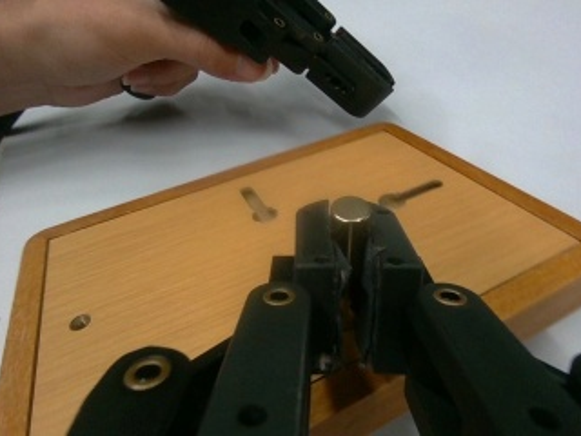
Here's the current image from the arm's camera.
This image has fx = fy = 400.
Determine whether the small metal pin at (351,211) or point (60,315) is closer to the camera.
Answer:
The small metal pin at (351,211)
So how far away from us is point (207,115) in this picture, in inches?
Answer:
10.2 inches
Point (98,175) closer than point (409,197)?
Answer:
No
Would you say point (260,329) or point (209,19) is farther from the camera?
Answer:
Point (209,19)
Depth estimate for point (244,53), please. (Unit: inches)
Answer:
7.5 inches
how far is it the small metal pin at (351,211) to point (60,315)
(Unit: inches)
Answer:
3.6 inches
